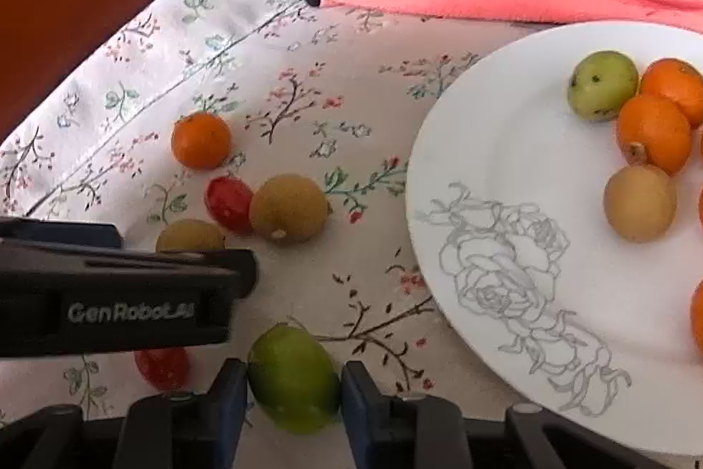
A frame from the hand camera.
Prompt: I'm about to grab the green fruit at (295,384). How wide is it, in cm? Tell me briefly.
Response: That'd be about 2.2 centimetres.

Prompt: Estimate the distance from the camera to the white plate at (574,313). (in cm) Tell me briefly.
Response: That's 15.3 centimetres.

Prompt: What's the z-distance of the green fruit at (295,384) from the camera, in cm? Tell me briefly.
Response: 13.0 centimetres.

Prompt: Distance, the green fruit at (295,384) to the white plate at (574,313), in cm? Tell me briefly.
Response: About 9.3 centimetres, straight-line.

